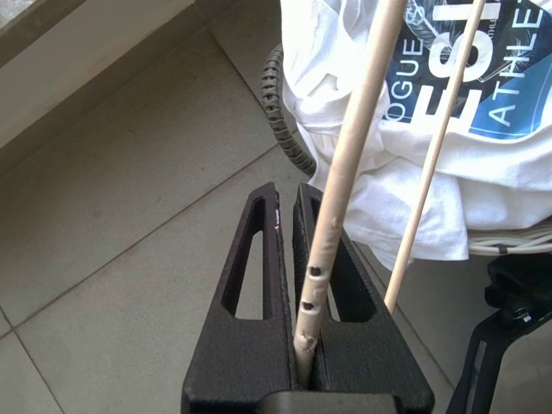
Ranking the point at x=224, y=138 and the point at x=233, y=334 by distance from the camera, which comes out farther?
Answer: The point at x=224, y=138.
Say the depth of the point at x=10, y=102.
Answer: ~58.6 cm.
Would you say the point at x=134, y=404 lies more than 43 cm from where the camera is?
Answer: Yes.
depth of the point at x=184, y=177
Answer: ~73.0 cm.
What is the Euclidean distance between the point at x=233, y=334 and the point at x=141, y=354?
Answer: ~75.8 cm.
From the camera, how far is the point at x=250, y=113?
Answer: ~72.1 cm.
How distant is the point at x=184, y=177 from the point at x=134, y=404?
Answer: ~43.1 cm.
